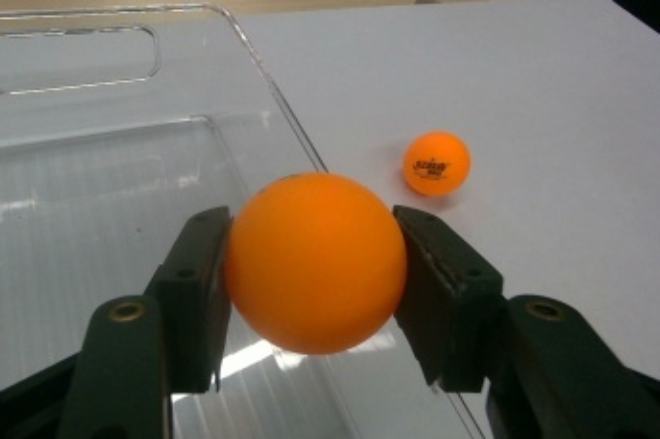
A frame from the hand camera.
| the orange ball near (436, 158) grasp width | 3.8 cm |
